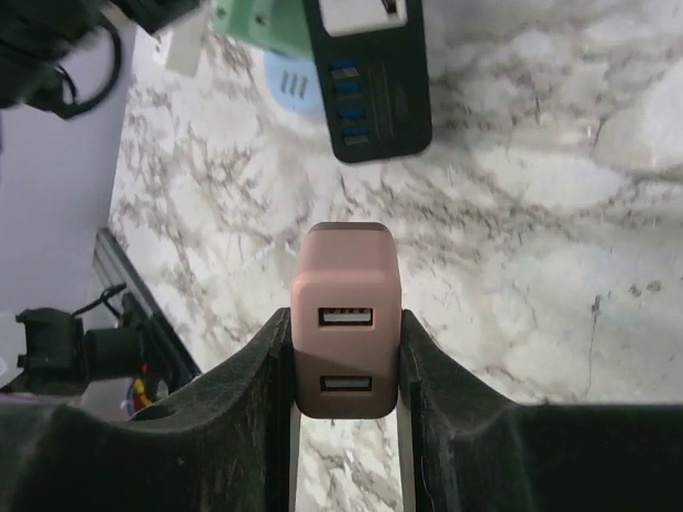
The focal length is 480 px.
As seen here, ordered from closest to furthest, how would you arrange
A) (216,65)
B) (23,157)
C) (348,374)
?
(348,374)
(216,65)
(23,157)

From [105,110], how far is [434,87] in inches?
24.72

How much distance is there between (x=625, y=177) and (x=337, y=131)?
0.126 metres

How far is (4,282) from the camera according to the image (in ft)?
2.474

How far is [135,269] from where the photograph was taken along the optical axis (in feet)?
2.199

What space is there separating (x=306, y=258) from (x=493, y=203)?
0.146m

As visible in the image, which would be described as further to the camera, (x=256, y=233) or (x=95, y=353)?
(x=95, y=353)

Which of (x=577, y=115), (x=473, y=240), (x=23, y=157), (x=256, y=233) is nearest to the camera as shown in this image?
(x=577, y=115)

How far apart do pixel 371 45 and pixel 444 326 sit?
0.475ft

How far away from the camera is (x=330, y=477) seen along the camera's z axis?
10.6cm

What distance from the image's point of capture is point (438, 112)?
260 millimetres

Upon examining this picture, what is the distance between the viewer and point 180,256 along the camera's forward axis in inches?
21.18

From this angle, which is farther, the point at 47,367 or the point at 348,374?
the point at 47,367

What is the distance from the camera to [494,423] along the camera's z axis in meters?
0.032

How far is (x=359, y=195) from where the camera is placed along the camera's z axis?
0.310m

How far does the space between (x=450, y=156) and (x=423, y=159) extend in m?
0.019

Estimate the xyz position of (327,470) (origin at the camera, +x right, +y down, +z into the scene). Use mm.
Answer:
(-3, 44, 99)

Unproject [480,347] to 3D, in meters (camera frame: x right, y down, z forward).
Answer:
(0.070, 0.046, 0.237)

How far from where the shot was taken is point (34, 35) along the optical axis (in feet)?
0.719

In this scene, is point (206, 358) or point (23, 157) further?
point (23, 157)

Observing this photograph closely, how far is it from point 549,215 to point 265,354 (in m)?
0.160

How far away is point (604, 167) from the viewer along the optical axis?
7.57 inches

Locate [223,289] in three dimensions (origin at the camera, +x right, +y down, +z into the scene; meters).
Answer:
(-0.110, 0.031, 0.454)
